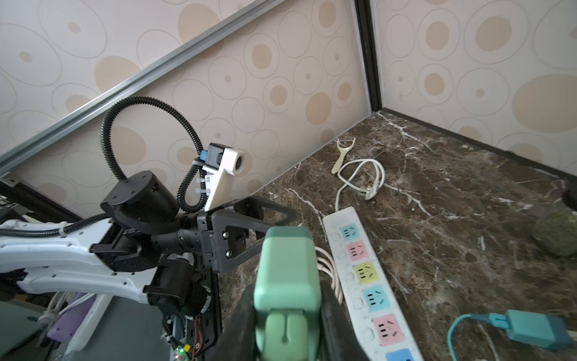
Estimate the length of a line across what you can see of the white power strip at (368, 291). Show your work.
Real size ≈ 7.7 cm
Endpoints: (346, 301), (388, 282)
Size in pixels = √((388 - 346)² + (301 - 282)²) = 46 px
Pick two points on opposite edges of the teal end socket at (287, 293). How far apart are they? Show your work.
Real size ≈ 2.5 cm
Endpoints: (254, 293), (321, 293)
Size in pixels = 321 - 254 = 67 px
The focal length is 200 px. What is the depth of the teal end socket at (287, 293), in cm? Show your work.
Depth = focal length · real size / size in pixels = 200 · 2.5 / 67 = 7.5 cm
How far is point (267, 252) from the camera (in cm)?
9.2
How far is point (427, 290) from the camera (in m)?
0.339
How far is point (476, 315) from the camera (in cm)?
27.7
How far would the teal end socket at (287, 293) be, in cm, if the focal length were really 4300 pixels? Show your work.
Depth = focal length · real size / size in pixels = 4300 · 2.5 / 67 = 160.4 cm
